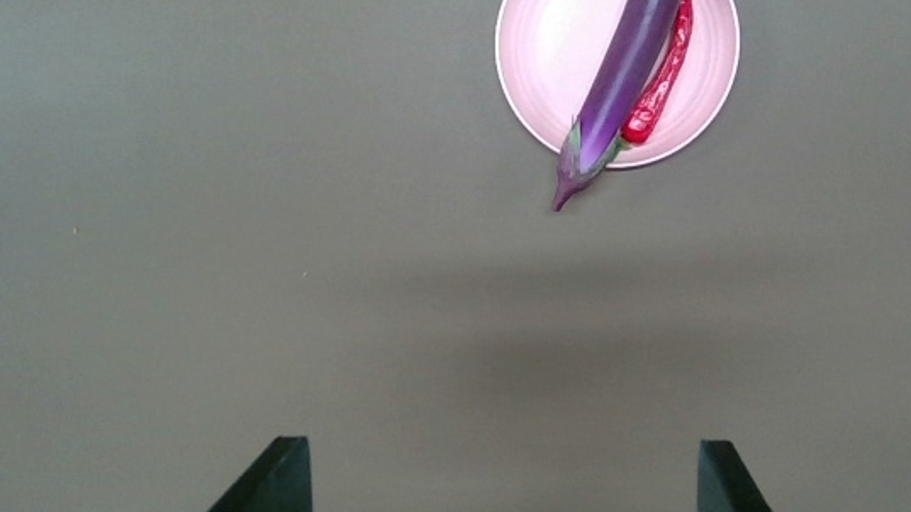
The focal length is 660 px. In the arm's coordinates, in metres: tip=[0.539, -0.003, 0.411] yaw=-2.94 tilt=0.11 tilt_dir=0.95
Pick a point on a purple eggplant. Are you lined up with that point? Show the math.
Purple eggplant: at (594, 143)
Where the gripper would land: (573, 201)
Offset right in the picture ~ 0.019 m
Offset up in the picture ~ 0.054 m
Picture right, in the arm's axes = (cos(yaw), sin(yaw)) = (cos(-2.94), sin(-2.94)) = (-0.980, -0.200)
Picture up, in the arm's axes = (-sin(yaw), cos(yaw)) = (0.200, -0.980)
Move = offset right * picture right + offset up * picture up = 0.019 * (-0.980, -0.200) + 0.054 * (0.200, -0.980) = (-0.008, -0.057) m
New position = tip + move = (0.539, -0.003) + (-0.008, -0.057) = (0.531, -0.060) m
Length of the move = sqrt((-0.008)**2 + (-0.057)**2) = 0.058 m
Lined up (within 0.02 m)? 0.058 >= 0.02, so no
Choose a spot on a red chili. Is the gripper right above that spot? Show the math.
Red chili: at (642, 121)
Where the gripper would land: (573, 201)
Offset right in the picture ~ 0.058 m
Offset up in the picture ~ 0.069 m
Picture right, in the arm's axes = (cos(yaw), sin(yaw)) = (cos(-2.94), sin(-2.94)) = (-0.980, -0.200)
Picture up, in the arm's axes = (-sin(yaw), cos(yaw)) = (0.200, -0.980)
Move = offset right * picture right + offset up * picture up = 0.058 * (-0.980, -0.200) + 0.069 * (0.200, -0.980) = (-0.043, -0.079) m
New position = tip + move = (0.539, -0.003) + (-0.043, -0.079) = (0.496, -0.082) m
Length of the move = sqrt((-0.043)**2 + (-0.079)**2) = 0.090 m
Lined up (within 0.02 m)? 0.090 >= 0.02, so no
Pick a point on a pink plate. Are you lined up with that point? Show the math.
Pink plate: at (564, 2)
Where the gripper would land: (573, 201)
Offset right in the picture ~ -0.005 m
Offset up in the picture ~ 0.167 m
Picture right, in the arm's axes = (cos(yaw), sin(yaw)) = (cos(-2.94), sin(-2.94)) = (-0.980, -0.200)
Picture up, in the arm's axes = (-sin(yaw), cos(yaw)) = (0.200, -0.980)
Move = offset right * picture right + offset up * picture up = -0.005 * (-0.980, -0.200) + 0.167 * (0.200, -0.980) = (0.038, -0.163) m
New position = tip + move = (0.539, -0.003) + (0.038, -0.163) = (0.577, -0.166) m
Length of the move = sqrt(0.038**2 + (-0.163)**2) = 0.167 m
Lined up (within 0.02 m)? 0.167 >= 0.02, so no
